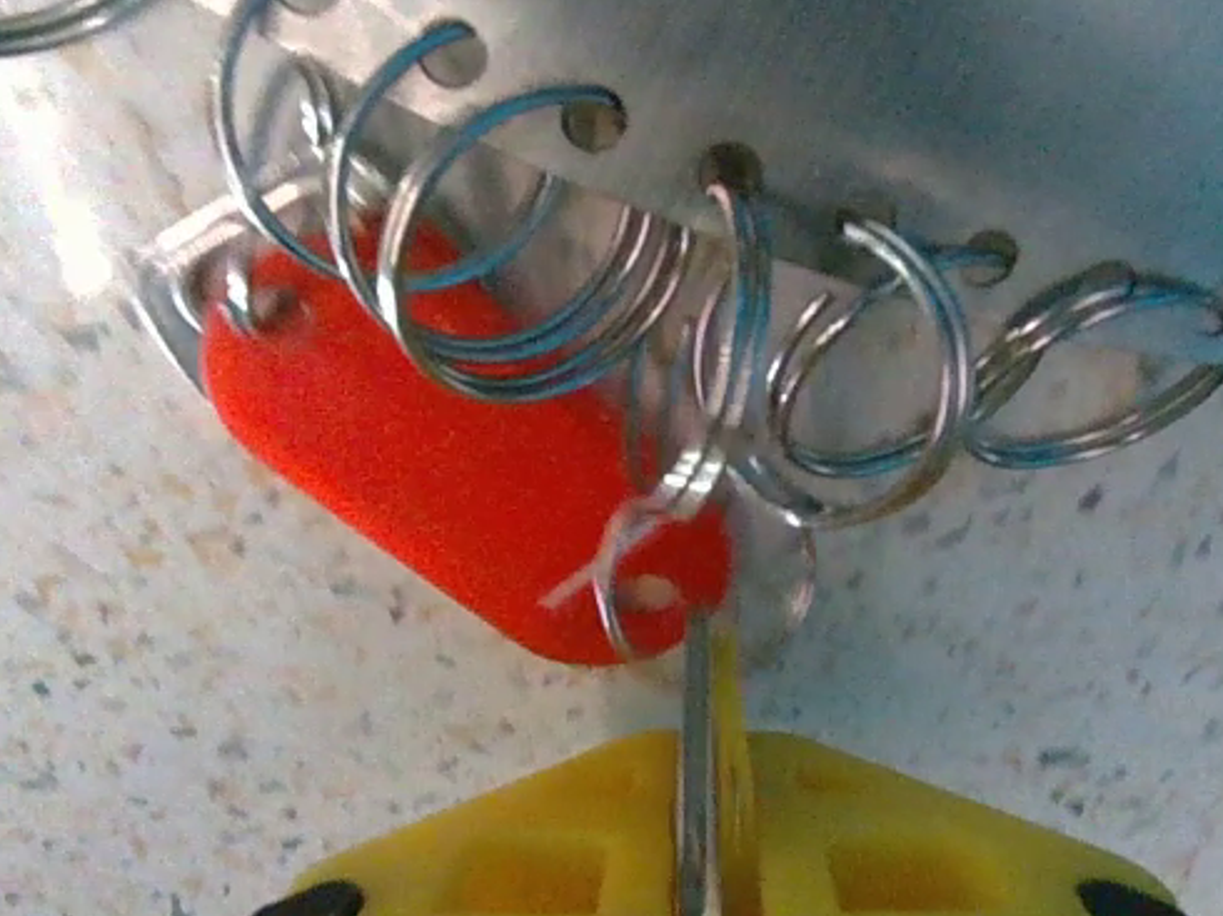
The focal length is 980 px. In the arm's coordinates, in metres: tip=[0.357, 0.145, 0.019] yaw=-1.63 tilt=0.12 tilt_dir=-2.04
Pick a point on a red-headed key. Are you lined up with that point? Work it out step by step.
Red-headed key: at (423, 430)
Spot straight below the gripper: (704, 712)
Error right in the picture ~ -0.022 m
Error up in the picture ~ 0.039 m
Picture right, in the arm's axes = (cos(yaw), sin(yaw)) = (cos(-1.63), sin(-1.63)) = (-0.059, -0.998)
Picture up, in the arm's axes = (-sin(yaw), cos(yaw)) = (0.998, -0.059)
Move = error right * picture right + error up * picture up = -0.022 * (-0.059, -0.998) + 0.039 * (0.998, -0.059) = (0.040, 0.020) m
Goal = tip + move = (0.357, 0.145) + (0.040, 0.020) = (0.397, 0.165) m
Distance to move = sqrt(0.040**2 + 0.020**2) = 0.045 m
Lined up (within 0.02 m)? 0.045 >= 0.02, so no
